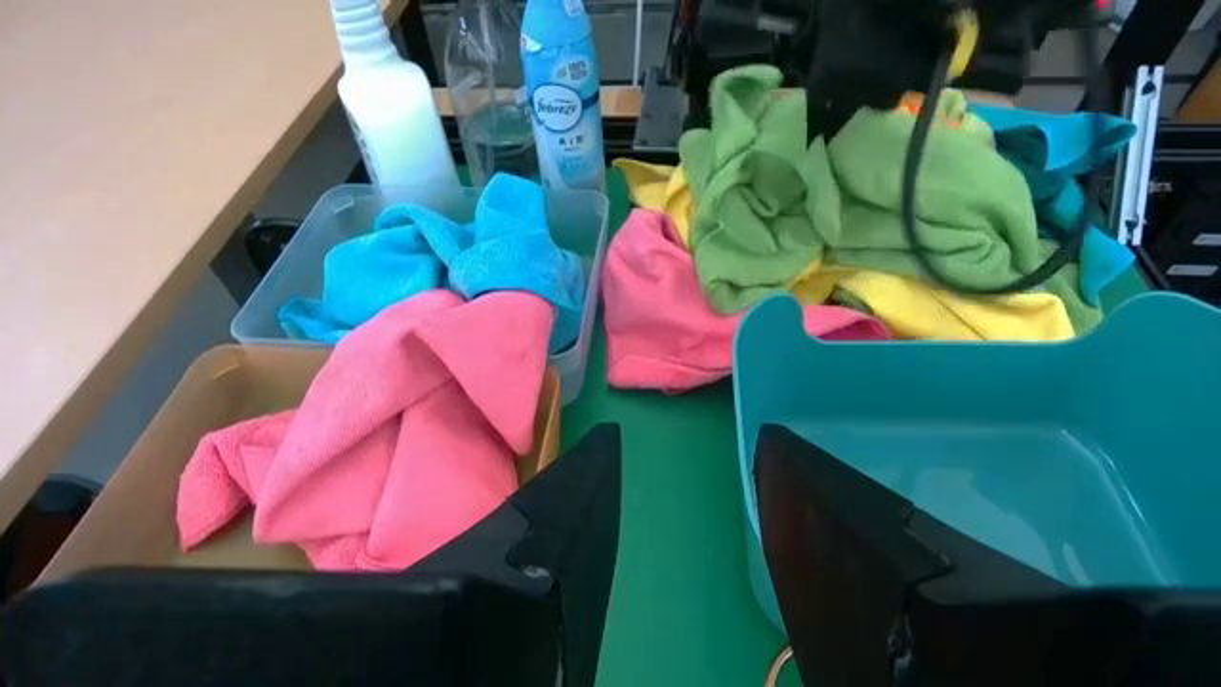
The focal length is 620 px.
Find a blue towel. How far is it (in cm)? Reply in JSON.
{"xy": [422, 254], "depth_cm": 43.6}
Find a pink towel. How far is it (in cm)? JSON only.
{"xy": [371, 470], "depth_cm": 36.0}
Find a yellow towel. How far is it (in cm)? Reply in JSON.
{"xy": [659, 187], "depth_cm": 55.6}
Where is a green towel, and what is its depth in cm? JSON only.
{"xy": [794, 199], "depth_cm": 45.9}
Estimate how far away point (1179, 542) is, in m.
0.36
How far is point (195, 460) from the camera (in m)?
0.39
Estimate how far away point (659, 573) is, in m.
0.37
